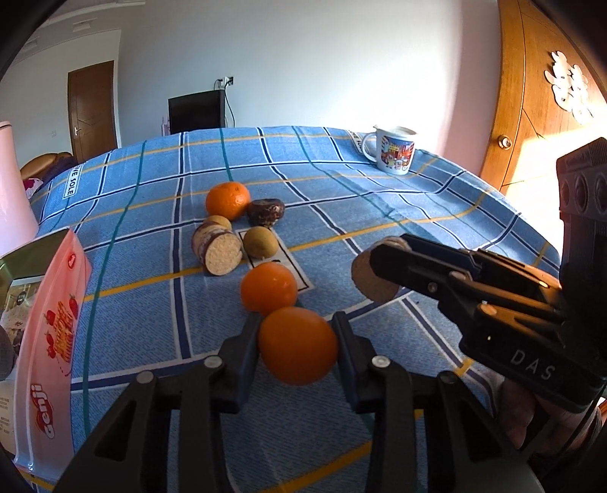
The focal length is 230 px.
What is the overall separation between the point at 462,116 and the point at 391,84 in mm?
383

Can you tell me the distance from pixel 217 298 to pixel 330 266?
0.09 m

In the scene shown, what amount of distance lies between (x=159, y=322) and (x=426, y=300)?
19.5 cm

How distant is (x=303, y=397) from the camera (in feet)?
0.34

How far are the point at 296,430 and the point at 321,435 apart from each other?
1.2 cm

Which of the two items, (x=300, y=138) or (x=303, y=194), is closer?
(x=303, y=194)

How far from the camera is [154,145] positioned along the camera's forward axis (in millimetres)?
331

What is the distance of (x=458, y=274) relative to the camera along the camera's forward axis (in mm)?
84

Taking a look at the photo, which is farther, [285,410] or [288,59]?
[288,59]

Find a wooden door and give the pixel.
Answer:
(531,113)

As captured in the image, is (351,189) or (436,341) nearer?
(436,341)

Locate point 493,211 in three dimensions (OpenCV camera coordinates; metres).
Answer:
(0.349, -0.085, 0.296)

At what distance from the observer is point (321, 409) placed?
0.324 ft

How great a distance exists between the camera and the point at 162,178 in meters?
0.31

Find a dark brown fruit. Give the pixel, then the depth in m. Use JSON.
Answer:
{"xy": [266, 211], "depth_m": 0.213}

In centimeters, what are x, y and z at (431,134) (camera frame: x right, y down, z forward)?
(66.0, -61.4, 87.2)

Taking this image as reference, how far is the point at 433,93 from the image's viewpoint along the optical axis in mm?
751

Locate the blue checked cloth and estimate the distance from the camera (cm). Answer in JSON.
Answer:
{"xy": [379, 212], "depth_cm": 26.6}

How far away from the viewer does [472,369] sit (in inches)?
4.41

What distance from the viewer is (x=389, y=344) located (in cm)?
13.2
